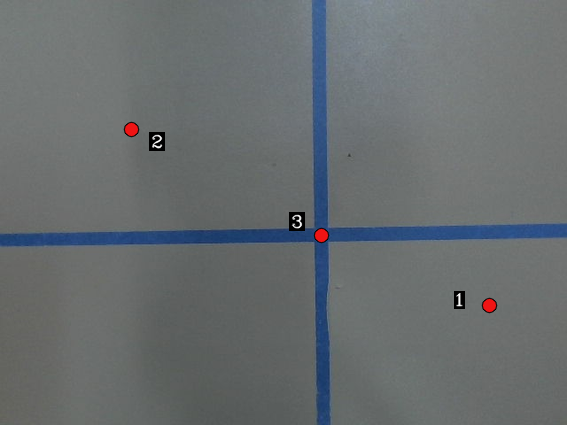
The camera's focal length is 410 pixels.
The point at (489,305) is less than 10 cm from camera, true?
No
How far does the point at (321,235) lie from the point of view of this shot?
Approximately 30 cm
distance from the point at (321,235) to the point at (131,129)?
Approximately 16 cm
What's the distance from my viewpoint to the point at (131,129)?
Approximately 31 cm
